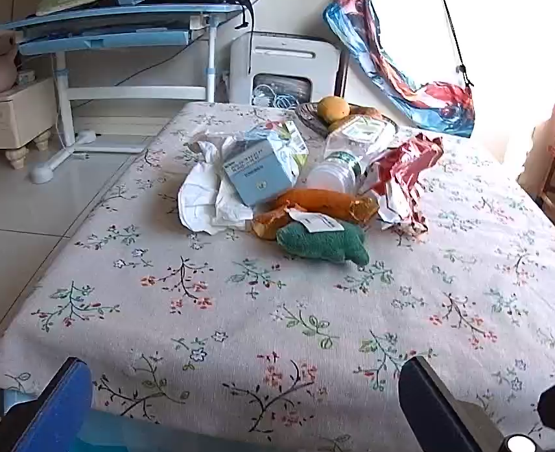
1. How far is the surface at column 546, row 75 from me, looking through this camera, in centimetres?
Close to 120.0 centimetres.
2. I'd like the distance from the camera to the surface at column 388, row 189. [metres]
Roughly 0.326 metres.
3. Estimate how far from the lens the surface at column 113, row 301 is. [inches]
Roughly 9.3 inches.
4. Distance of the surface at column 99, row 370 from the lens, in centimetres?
Around 20.8 centimetres.
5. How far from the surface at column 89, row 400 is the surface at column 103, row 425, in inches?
roughly 6.5 inches
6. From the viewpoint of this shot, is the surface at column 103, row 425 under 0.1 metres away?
no
